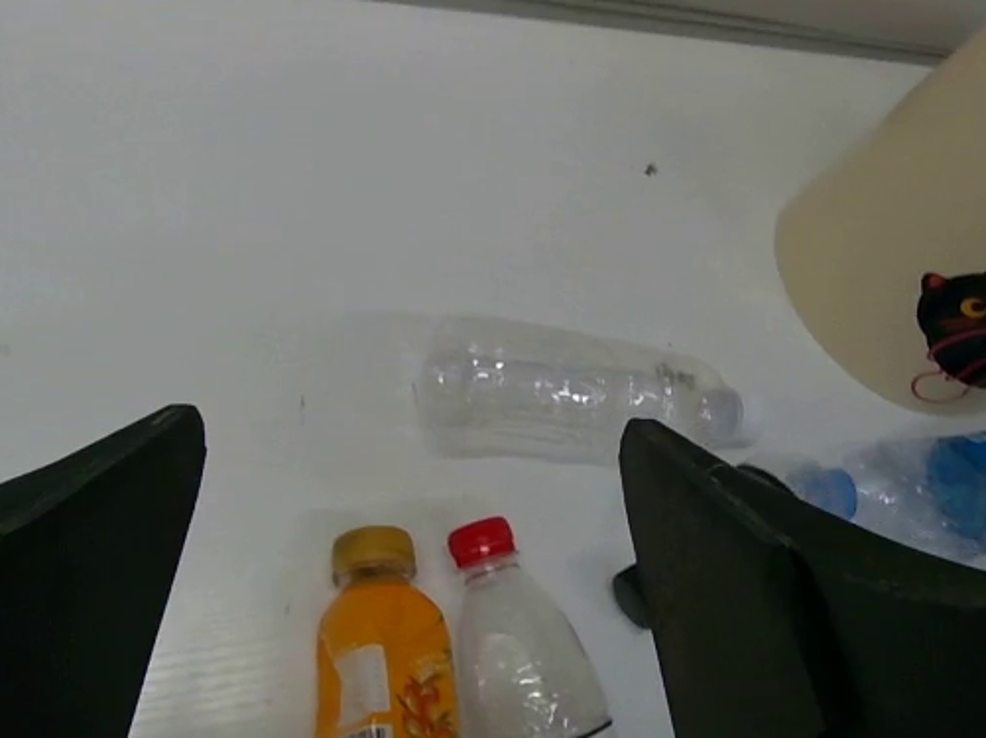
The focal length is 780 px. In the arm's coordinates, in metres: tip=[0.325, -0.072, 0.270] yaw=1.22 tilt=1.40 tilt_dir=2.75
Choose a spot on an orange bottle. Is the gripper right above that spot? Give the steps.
Orange bottle: pixel (382, 687)
Going straight down, the gripper lands at: (282, 633)
Offset right in the image: about 0.037 m
Offset up in the image: about -0.028 m
Image right, in the arm's axes = (cos(yaw), sin(yaw)) = (cos(1.22), sin(1.22)) = (0.344, 0.939)
Image up, in the arm's axes = (-sin(yaw), cos(yaw)) = (-0.939, 0.344)
Move = offset right * image right + offset up * image up = 0.037 * (0.344, 0.939) + (-0.028) * (-0.939, 0.344) = (0.039, 0.025) m
Target = tip + move = (0.325, -0.072) + (0.039, 0.025) = (0.364, -0.047) m
Length of the move = sqrt(0.039^2 + 0.025^2) = 0.046 m
Lined up (within 0.02 m)? 0.046 >= 0.02, so no
